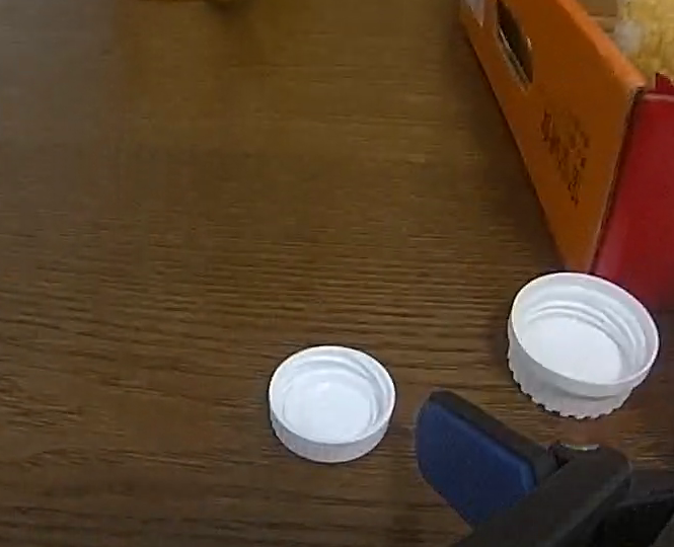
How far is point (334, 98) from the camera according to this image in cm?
31.3

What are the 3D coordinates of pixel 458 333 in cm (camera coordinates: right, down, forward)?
(3.5, 1.7, 21.2)

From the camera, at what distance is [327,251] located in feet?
0.780

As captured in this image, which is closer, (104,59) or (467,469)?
(467,469)

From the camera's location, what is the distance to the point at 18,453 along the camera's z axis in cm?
17.2

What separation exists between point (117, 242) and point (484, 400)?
12.4 centimetres

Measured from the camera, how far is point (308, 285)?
0.225 meters

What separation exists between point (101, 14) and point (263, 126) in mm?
156

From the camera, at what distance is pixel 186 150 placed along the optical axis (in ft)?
0.913

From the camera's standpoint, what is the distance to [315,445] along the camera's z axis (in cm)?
17.3

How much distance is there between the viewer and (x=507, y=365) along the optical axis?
0.203 metres

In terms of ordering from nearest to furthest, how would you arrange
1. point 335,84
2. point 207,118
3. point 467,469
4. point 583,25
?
point 467,469 < point 583,25 < point 207,118 < point 335,84

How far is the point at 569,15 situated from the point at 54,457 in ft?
0.613

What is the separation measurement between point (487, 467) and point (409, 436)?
0.066 meters

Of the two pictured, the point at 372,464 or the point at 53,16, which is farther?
the point at 53,16

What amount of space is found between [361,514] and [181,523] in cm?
4.1

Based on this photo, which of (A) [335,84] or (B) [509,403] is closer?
(B) [509,403]

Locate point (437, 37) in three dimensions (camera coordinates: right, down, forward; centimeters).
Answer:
(5.3, -11.6, 36.5)

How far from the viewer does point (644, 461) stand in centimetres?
17.9

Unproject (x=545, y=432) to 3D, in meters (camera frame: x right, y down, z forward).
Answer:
(0.054, 0.040, 0.186)

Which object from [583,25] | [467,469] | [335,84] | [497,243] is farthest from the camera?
[335,84]

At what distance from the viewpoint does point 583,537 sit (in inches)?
3.38

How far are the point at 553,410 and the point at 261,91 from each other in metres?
0.191
